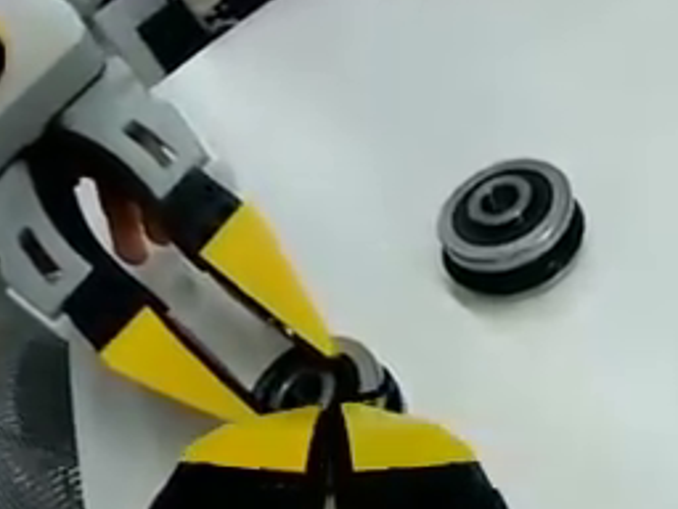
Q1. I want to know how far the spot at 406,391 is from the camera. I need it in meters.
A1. about 0.156 meters

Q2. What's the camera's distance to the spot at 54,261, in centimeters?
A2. about 16.1 centimeters

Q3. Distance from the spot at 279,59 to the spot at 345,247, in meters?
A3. about 0.261 meters

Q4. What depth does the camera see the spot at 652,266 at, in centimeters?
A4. about 13.8 centimeters

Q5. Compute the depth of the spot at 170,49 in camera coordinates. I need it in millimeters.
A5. about 3655 millimeters

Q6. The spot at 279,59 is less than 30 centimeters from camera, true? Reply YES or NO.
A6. NO

